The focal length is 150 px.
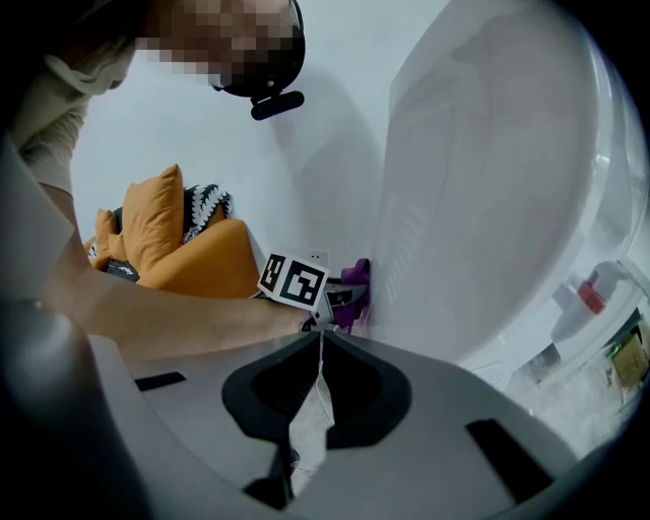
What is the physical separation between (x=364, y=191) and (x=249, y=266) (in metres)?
0.466

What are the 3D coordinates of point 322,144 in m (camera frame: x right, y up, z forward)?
(-0.008, 0.266, 0.315)

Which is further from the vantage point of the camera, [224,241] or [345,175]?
[224,241]

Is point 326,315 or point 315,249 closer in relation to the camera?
point 326,315

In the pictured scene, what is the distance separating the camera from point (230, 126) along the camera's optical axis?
12.12 inches

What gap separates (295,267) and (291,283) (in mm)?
20

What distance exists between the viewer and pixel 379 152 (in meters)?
0.304

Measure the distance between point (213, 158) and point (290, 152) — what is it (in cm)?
26.5

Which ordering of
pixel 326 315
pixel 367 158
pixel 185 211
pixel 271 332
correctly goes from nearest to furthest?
1. pixel 271 332
2. pixel 326 315
3. pixel 367 158
4. pixel 185 211

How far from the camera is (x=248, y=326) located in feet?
0.543

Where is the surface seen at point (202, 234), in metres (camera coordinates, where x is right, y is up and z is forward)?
(-0.350, 0.065, 0.365)

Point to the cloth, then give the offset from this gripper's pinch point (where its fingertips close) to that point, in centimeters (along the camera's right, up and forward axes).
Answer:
(358, 274), offset (7.2, 1.7, 19.5)

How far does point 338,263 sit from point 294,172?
0.988 ft

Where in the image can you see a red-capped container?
(594, 300)

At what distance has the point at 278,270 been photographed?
18.7cm

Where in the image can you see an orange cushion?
(168, 239)

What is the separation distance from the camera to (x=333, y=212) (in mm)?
406

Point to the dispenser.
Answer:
[488, 174]

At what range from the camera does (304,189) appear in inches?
15.09

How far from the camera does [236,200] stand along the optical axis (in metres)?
0.436

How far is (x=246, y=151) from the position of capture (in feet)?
1.136
